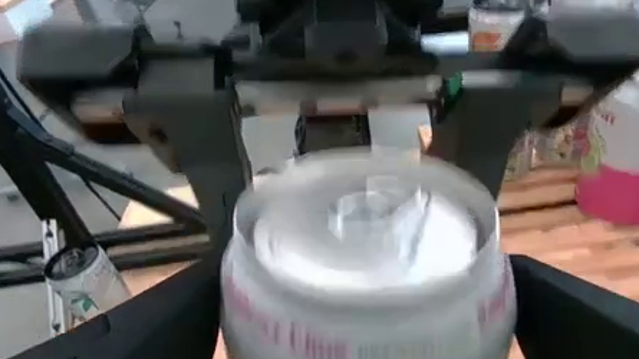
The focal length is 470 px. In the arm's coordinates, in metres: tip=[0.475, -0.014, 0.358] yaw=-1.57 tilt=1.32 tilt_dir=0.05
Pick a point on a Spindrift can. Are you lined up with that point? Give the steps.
Spindrift can: at (368, 280)
Where the gripper would land if lowered straight down: (369, 269)
Offset right in the picture ≈ 0.000 m
Offset up in the picture ≈ -0.019 m
Picture right, in the arm's axes = (cos(yaw), sin(yaw)) = (cos(-1.57), sin(-1.57)) = (0.001, -1.000)
Picture up, in the arm's axes = (-sin(yaw), cos(yaw)) = (1.000, 0.001)
Move = offset right × picture right + offset up × picture up = 0.000 × (0.001, -1.000) + (-0.019) × (1.000, 0.001) = (-0.019, 0.000) m
Goal = tip + move = (0.475, -0.014) + (-0.019, 0.000) = (0.456, -0.014) m
Length of the move = √((-0.019)² + 0.000²) = 0.019 m
Lined up (within 0.02 m)? 0.019 < 0.02, so yes
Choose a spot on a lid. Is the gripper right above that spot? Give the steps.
Lid: at (368, 224)
Where the gripper would land if lowered straight down: (369, 269)
Offset right in the picture ≈ 0.001 m
Offset up in the picture ≈ -0.003 m
Picture right, in the arm's axes = (cos(yaw), sin(yaw)) = (cos(-1.57), sin(-1.57)) = (0.001, -1.000)
Picture up, in the arm's axes = (-sin(yaw), cos(yaw)) = (1.000, 0.001)
Move = offset right × picture right + offset up × picture up = 0.001 × (0.001, -1.000) + (-0.003) × (1.000, 0.001) = (-0.003, -0.001) m
Goal = tip + move = (0.475, -0.014) + (-0.003, -0.001) = (0.472, -0.015) m
Length of the move = √((-0.003)² + (-0.001)²) = 0.003 m
Lined up (within 0.02 m)? 0.003 < 0.02, so yes
